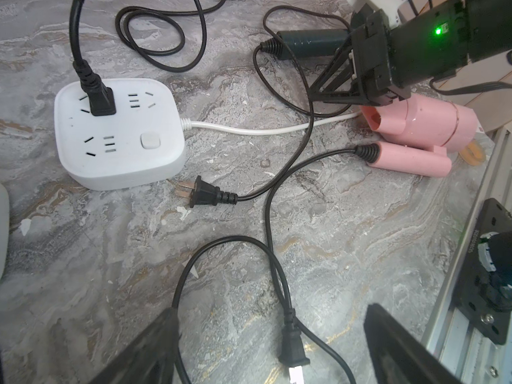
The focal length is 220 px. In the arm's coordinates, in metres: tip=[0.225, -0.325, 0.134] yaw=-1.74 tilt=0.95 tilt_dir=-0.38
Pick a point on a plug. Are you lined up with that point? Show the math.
Plug: pixel (292, 351)
Spot straight below the gripper: (235, 310)
Gap right in the image ~ 0.045 m
Gap up in the image ~ -0.027 m
Image right, in the arm's axes = (cos(yaw), sin(yaw)) = (cos(-1.74), sin(-1.74)) = (-0.168, -0.986)
Image up, in the arm's axes = (-sin(yaw), cos(yaw)) = (0.986, -0.168)
Move = gap right * image right + gap up * image up = 0.045 * (-0.168, -0.986) + (-0.027) * (0.986, -0.168) = (-0.034, -0.040) m
Target = tip + move = (0.225, -0.325) + (-0.034, -0.040) = (0.191, -0.365) m
Distance to move = sqrt((-0.034)**2 + (-0.040)**2) = 0.052 m
Lined up (within 0.02 m)? 0.052 >= 0.02, so no
